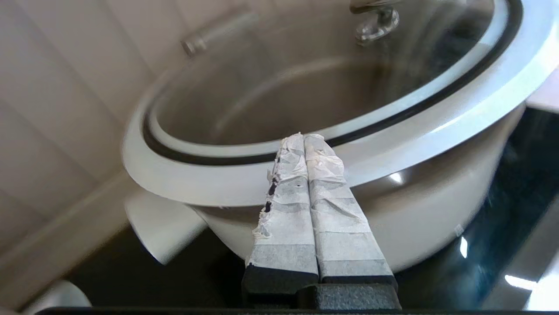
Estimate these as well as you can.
Question: Looking at this photo, is the surface at (30, 224) or the surface at (410, 275) farther from where the picture was taken?
Answer: The surface at (30, 224)

Question: Looking at this photo, is the surface at (51, 34) farther from the camera than the surface at (42, 211)? (Y/N)
Answer: N

Question: How far does the surface at (77, 169) lie from the point of view of this shot (cm)?
Answer: 38.3 cm

Question: Does the surface at (210, 297) fall at a range of less than 40 cm from the camera? (Y/N)
Answer: Y

